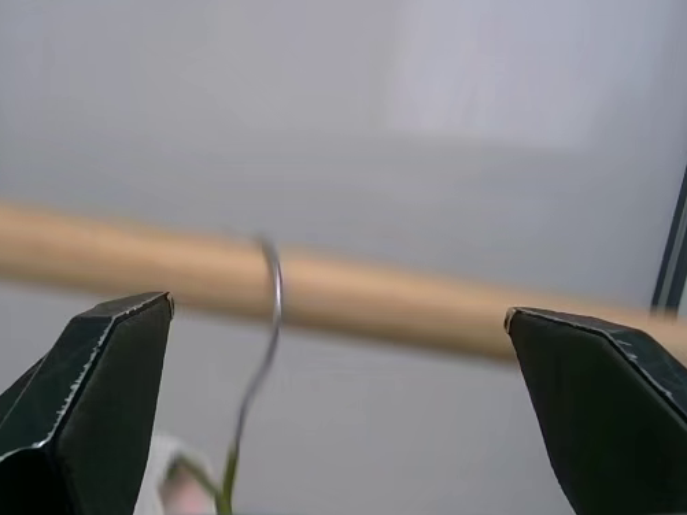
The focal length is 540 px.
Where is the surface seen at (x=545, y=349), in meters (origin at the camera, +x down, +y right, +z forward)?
(0.016, 0.035, 0.096)

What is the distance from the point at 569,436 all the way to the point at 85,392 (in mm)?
72

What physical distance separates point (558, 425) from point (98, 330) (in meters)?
0.073

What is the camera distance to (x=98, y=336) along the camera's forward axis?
71 mm

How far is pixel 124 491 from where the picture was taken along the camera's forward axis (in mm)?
71

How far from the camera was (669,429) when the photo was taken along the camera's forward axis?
0.067 meters

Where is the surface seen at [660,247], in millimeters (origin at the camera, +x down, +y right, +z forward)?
(-12, 384, 688)

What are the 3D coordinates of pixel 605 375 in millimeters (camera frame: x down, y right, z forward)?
(17, 37, 79)

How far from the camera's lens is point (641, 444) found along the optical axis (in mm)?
71

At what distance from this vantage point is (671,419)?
0.220 feet

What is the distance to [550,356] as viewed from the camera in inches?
3.70

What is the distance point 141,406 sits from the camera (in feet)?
0.270

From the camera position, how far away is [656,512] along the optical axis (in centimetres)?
6.8

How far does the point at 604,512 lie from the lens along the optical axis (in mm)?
77
